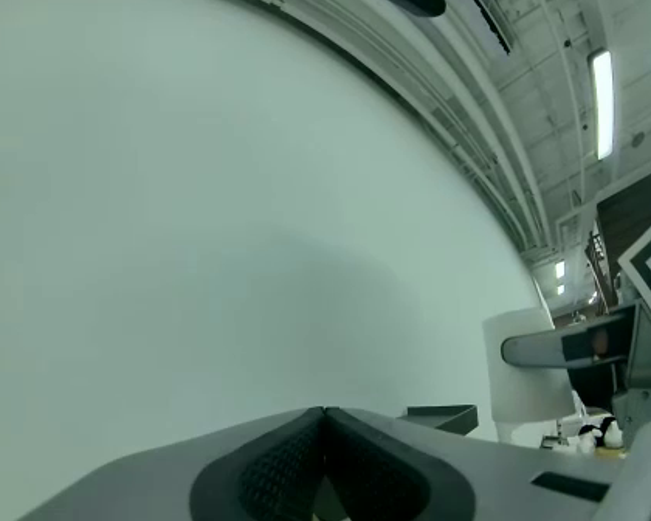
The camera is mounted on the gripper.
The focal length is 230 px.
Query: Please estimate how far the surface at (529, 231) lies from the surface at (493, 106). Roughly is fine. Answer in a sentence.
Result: The 3D distance between the surface at (529, 231) and the surface at (493, 106) comes to 7 ft.
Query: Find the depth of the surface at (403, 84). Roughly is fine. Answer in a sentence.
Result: The surface at (403, 84) is at a depth of 4 ft.
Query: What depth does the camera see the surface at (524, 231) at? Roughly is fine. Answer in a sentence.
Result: Relative to the camera, the surface at (524, 231) sits at a depth of 9 ft.
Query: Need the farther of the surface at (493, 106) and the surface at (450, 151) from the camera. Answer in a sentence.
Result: Of the surface at (493, 106) and the surface at (450, 151), the one farther from the camera is the surface at (450, 151).
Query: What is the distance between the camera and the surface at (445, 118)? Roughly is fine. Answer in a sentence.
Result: Along the camera's viewing axis, the surface at (445, 118) is 5 ft out.
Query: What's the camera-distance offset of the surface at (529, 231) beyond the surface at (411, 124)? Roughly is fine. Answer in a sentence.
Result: Taking the surface at (411, 124) as the reference, the surface at (529, 231) is farther away by 4 ft.
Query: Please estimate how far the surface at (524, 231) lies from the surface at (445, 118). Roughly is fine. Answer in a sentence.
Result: The direct distance between the surface at (524, 231) and the surface at (445, 118) works out to 7 ft.
